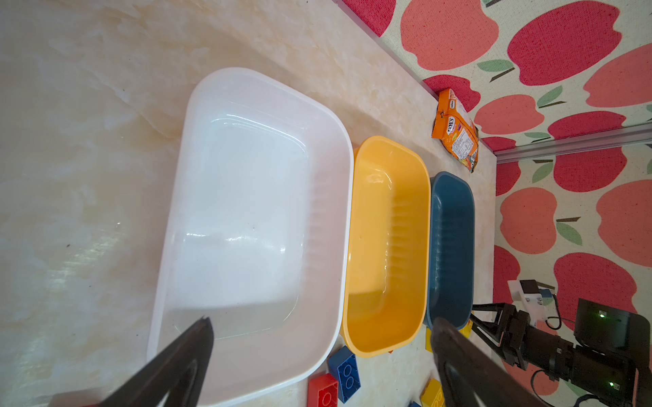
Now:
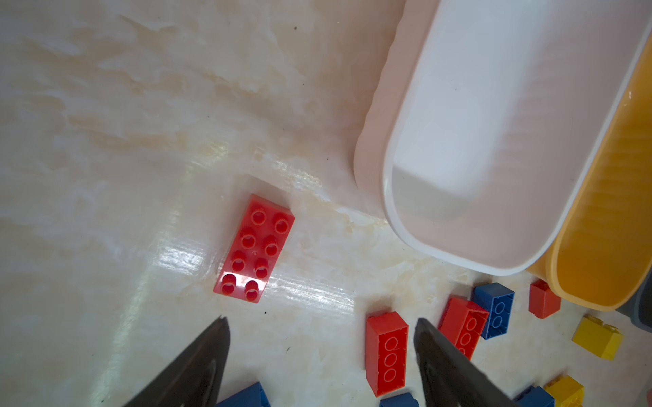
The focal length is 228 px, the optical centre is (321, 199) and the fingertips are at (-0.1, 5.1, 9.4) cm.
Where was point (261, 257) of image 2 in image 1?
out of view
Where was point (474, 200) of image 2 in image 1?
[299, 297]
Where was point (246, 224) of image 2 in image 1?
out of view
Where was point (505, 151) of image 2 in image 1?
[311, 253]
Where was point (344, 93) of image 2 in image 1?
[142, 273]
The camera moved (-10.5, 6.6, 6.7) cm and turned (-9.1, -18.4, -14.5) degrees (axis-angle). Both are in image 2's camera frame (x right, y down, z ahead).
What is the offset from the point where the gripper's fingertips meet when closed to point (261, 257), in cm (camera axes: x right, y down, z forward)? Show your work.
Same point in image 1: out of view, so can't triangulate
Depth ≈ 15.7 cm
Right of the camera ≈ -4.2 cm
Down from the camera ≈ 3.8 cm
From the fingertips = (right, down, depth) - fingertips = (-4.2, 3.8, 15.7) - (-0.1, 5.1, 9.4) = (-4.1, -1.3, 6.3) cm
Between the fingers? no
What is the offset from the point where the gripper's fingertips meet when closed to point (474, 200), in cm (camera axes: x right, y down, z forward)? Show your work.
Same point in image 1: (299, 297)
Lens distortion: small
Without the rotation = (299, 297) rotated by (9.1, 18.4, 14.5) degrees = (353, 258)
Parallax in x = 353 - 474 = -121 px
Pixels from centre = 353 - 321 = 32 px
Depth = (focal length × move right - pixels from centre × move ahead) / parallax = (228 × (-10.5) - 32 × 6.7) / (-121) = (-2394 - 214.4) / (-121) = -2608.4 / (-121) = 21.6 cm
Right of the camera = (x - centre x) × depth / focal length = (474 - 321) × 21.6 / 228 = 14.5 cm
Down from the camera = (y - centre y) × depth / focal length = (200 - 199) × 21.6 / 228 = 0.1 cm
From the fingertips = (right, down, depth) - fingertips = (14.5, 0.1, 21.6) - (-0.1, 5.1, 9.4) = (14.6, -5.0, 12.2) cm
Between the fingers? no
